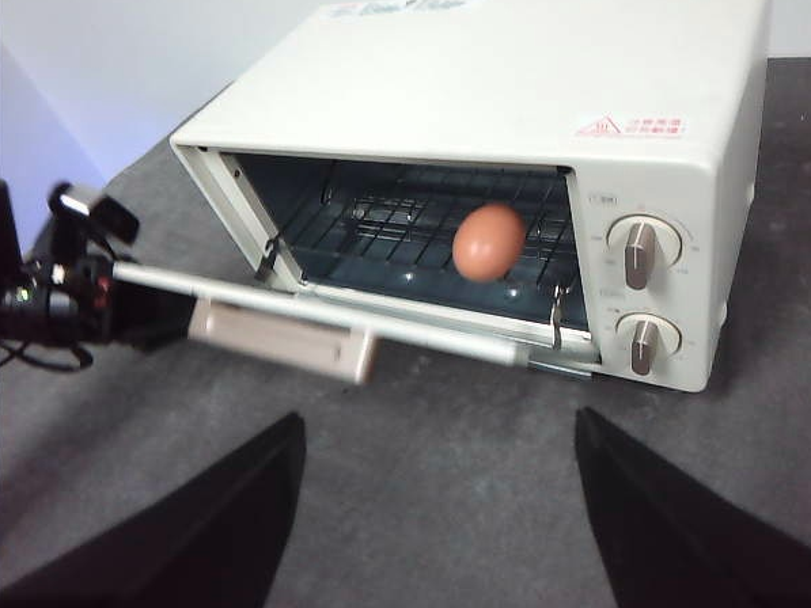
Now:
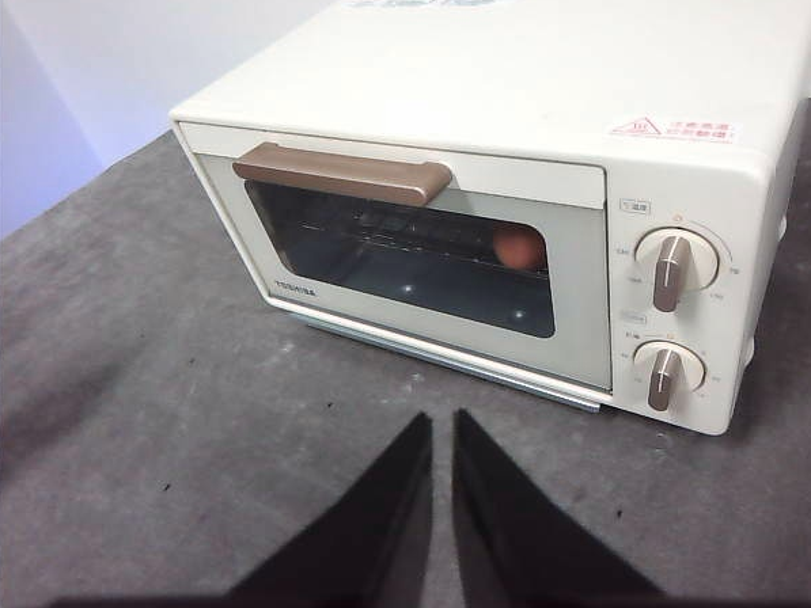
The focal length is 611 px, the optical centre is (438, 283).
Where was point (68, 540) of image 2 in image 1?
hidden
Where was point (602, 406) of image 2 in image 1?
[593, 374]
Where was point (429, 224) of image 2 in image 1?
[423, 214]
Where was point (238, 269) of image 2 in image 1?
[246, 270]
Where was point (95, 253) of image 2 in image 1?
hidden
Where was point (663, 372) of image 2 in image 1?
[642, 341]
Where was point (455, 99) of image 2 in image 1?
[435, 108]
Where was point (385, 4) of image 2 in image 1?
[362, 10]
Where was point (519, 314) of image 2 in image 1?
[510, 295]
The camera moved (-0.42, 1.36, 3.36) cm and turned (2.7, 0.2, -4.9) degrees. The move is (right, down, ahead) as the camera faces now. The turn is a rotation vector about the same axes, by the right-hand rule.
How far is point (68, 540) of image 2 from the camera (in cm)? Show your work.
Same point in image 1: hidden, so can't triangulate
Depth ≈ 41.1 cm
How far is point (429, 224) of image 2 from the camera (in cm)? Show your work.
Same point in image 1: (423, 214)
Lens distortion: small
Corrected for the turn = (423, 214) rotated by (-2.7, -0.2, 4.9) degrees = (426, 242)
Parallax in y = 242 - 224 = 18 px
Pixels from centre = 242 - 283 = -41 px
Depth = (focal length · move down - pixels from centre · move ahead) / parallax = (611 · 1.36 - (-41) · 3.36) / 18 = (830.96 - (-137.76)) / 18 = 968.72 / 18 = 53.8 cm
